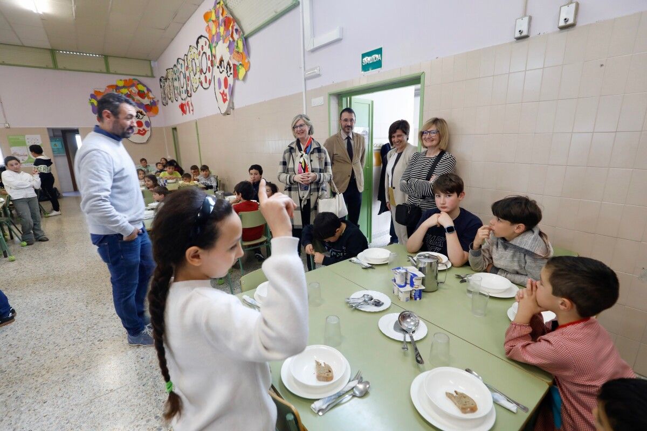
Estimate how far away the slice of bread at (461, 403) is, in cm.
83.8
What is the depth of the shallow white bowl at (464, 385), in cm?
89.8
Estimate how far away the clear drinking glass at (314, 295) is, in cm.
141.0
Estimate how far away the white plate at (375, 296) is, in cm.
140.6
